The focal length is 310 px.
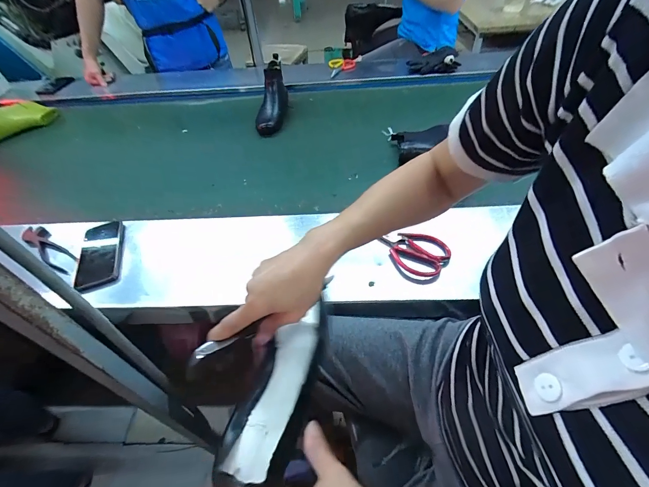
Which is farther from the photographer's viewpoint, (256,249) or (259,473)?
(256,249)

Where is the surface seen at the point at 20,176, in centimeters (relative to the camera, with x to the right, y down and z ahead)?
(-103.4, -22.7, 106.3)

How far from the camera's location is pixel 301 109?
114.4 cm

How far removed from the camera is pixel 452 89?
48.15 inches

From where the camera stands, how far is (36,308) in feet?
1.092

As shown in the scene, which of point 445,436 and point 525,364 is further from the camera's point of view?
point 445,436

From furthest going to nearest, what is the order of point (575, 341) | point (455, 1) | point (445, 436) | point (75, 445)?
point (455, 1), point (75, 445), point (445, 436), point (575, 341)

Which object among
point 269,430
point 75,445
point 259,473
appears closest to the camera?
point 259,473

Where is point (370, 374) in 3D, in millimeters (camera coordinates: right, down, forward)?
(70, 202, 482)

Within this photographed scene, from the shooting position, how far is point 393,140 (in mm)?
919

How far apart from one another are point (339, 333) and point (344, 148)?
87.9cm

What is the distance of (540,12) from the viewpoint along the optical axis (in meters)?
1.762

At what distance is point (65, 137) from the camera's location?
1169 mm

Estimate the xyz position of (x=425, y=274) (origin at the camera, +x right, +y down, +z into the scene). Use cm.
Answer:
(18.2, 5.6, 56.3)

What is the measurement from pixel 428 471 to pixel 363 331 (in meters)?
0.211

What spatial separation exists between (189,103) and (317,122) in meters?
0.547

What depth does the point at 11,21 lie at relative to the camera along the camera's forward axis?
5.332ft

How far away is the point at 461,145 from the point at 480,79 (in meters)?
1.149

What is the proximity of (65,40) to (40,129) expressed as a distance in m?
0.698

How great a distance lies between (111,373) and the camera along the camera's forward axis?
17.29 inches

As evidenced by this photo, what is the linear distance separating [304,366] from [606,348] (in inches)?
10.43

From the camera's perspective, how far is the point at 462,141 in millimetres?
308

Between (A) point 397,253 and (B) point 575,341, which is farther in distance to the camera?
(A) point 397,253
